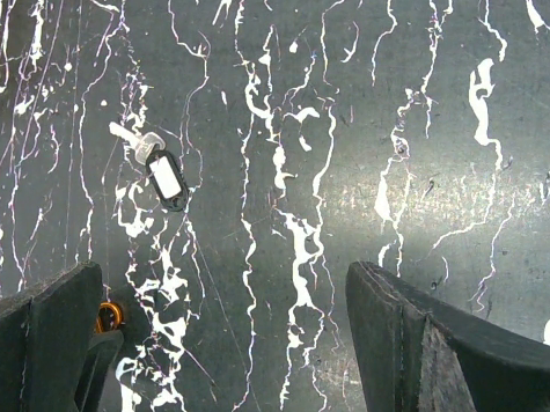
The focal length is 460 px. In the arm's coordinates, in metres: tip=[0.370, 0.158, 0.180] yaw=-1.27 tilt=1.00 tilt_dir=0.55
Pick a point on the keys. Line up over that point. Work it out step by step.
Keys: at (162, 174)
Going straight down, the gripper lands at: (317, 258)
Gap right in the picture ≈ -0.114 m
Gap up in the picture ≈ 0.062 m
Picture right, in the arm's axes = (cos(yaw), sin(yaw)) = (cos(-1.27), sin(-1.27)) = (0.296, -0.955)
Picture up, in the arm's axes = (-sin(yaw), cos(yaw)) = (0.955, 0.296)
Move = gap right × picture right + gap up × picture up = -0.114 × (0.296, -0.955) + 0.062 × (0.955, 0.296) = (0.025, 0.127) m
Target = tip + move = (0.370, 0.158) + (0.025, 0.127) = (0.395, 0.285) m
Length of the move = √(0.025² + 0.127²) = 0.129 m
Lined up before moving (within 0.02 m)? 0.129 ≥ 0.02, so no
